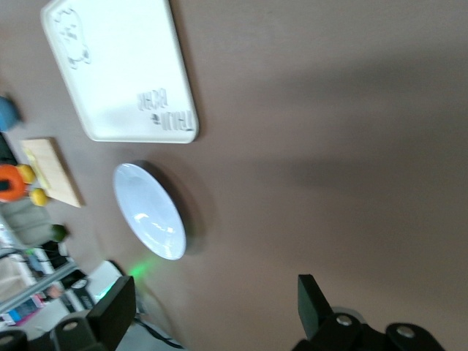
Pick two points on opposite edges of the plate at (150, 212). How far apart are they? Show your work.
Real size ~ 21.8 cm
Edges: (119, 165), (179, 258)
Size in pixels = sqrt((179 - 119)**2 + (258 - 165)**2) = 111 px
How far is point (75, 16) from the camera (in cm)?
50.1
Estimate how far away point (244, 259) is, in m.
0.49
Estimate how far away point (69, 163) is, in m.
0.87
